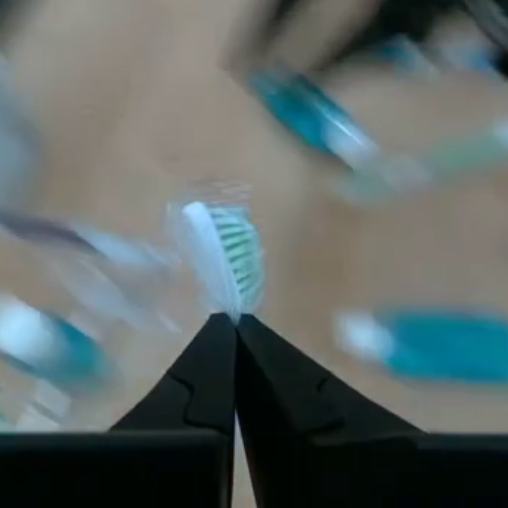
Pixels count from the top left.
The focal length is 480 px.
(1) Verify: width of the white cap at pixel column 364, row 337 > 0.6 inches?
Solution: yes
